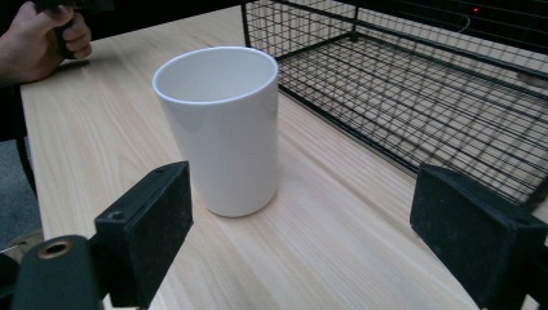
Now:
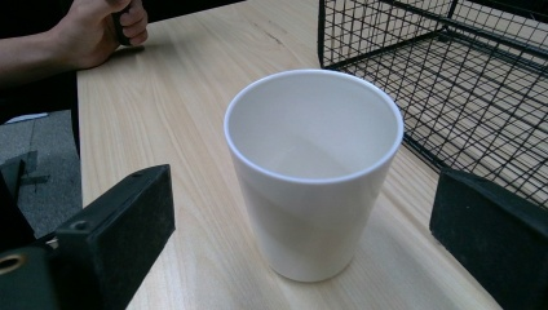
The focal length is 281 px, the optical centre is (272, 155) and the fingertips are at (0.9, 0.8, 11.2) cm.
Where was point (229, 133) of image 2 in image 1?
[161, 93]
